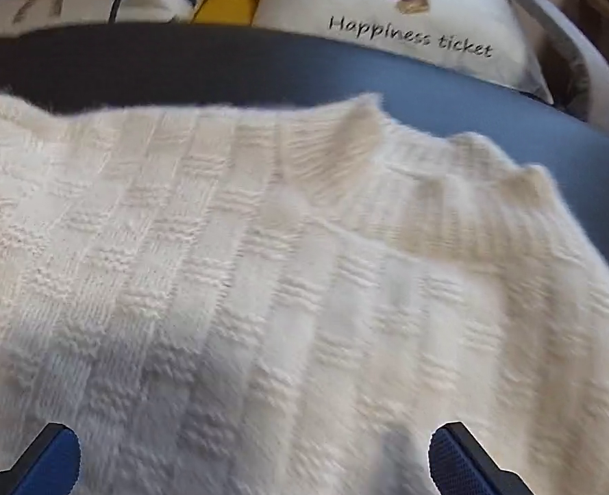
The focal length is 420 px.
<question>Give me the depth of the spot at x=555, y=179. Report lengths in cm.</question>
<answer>Somewhere near 23.3 centimeters.</answer>
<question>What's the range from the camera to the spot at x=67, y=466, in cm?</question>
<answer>Roughly 8.7 centimeters.</answer>
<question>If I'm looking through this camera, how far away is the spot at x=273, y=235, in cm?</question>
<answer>16.2 centimeters.</answer>
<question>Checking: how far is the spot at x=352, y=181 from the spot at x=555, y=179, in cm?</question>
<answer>Looks like 14.9 centimeters.</answer>
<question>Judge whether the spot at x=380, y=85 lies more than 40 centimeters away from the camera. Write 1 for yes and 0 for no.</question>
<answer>0</answer>
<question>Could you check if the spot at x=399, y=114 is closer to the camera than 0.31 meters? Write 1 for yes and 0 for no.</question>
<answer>1</answer>
